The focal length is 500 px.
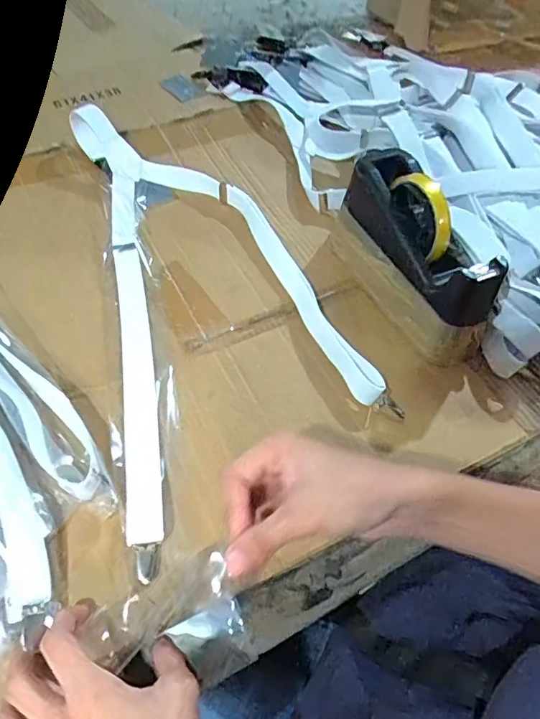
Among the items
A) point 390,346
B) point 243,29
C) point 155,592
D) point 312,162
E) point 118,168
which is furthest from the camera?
point 243,29

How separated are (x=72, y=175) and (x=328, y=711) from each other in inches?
24.26

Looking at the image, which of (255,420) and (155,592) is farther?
(255,420)

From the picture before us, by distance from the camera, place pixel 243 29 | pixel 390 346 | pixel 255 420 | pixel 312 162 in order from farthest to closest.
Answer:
1. pixel 243 29
2. pixel 312 162
3. pixel 390 346
4. pixel 255 420

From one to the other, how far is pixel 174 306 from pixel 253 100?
1.196 feet

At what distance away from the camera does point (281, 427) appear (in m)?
0.45

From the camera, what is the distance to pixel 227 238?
57.2cm

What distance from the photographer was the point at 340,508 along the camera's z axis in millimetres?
300

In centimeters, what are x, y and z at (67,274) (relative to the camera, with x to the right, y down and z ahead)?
(-21.5, -9.1, 53.4)

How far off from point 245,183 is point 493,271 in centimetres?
33.6

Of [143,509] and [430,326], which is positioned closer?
[143,509]

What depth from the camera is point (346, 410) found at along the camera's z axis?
45.8cm

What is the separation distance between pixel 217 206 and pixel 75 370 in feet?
0.87

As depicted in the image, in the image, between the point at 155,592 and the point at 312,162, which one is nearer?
the point at 155,592

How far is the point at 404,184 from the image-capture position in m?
0.47

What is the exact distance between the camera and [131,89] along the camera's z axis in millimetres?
728

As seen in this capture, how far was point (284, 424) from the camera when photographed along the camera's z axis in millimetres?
447

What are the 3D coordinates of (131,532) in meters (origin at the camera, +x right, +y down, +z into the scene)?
(-0.103, 0.129, 0.373)

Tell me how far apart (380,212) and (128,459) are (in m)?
0.33

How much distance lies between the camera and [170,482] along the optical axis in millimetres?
405

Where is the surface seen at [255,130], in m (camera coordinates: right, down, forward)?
(-0.019, -0.310, 0.679)

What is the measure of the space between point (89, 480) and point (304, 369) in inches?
8.39

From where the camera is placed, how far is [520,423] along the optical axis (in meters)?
0.46
